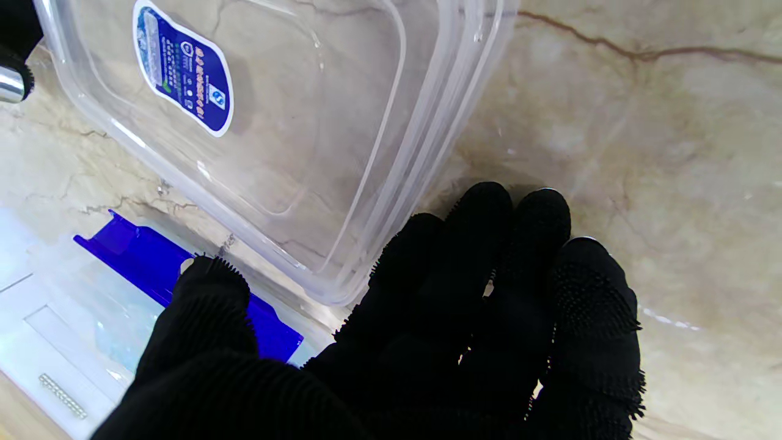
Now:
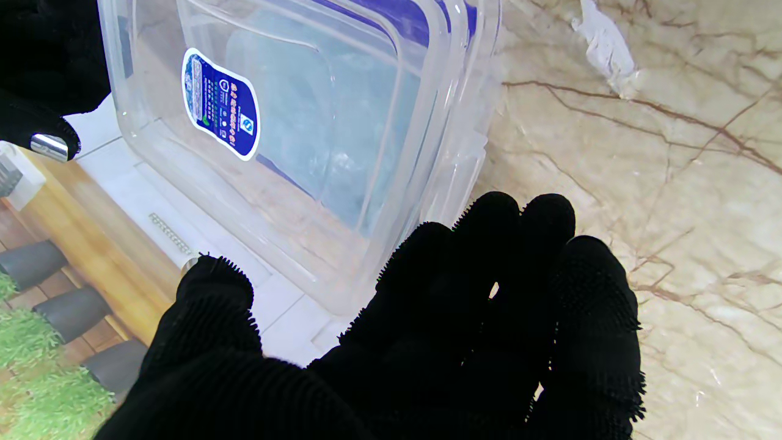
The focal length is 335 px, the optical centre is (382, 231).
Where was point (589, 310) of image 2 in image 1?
on the gripper
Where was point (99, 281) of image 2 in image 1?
out of view
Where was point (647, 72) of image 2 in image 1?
hidden
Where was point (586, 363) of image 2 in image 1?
on the gripper
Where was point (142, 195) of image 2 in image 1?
[29, 355]
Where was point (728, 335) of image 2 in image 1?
out of view
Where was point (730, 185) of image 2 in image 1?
out of view
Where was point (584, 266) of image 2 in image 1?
on the gripper
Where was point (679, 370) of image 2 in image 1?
out of view
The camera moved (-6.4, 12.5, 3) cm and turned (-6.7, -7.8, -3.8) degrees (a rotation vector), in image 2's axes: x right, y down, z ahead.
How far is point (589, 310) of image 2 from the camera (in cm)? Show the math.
In image 1: it moves with the camera, so can't triangulate
Estimated depth ≈ 8.8 cm
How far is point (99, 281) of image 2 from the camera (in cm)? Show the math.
In image 1: out of view, so can't triangulate
Estimated depth ≈ 38.1 cm
